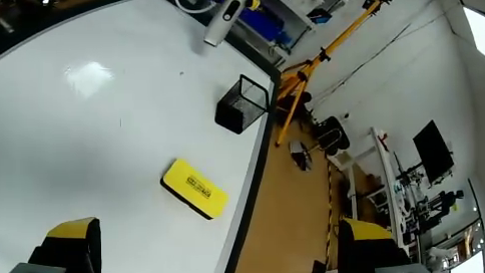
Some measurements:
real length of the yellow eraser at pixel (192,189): 11.4 cm
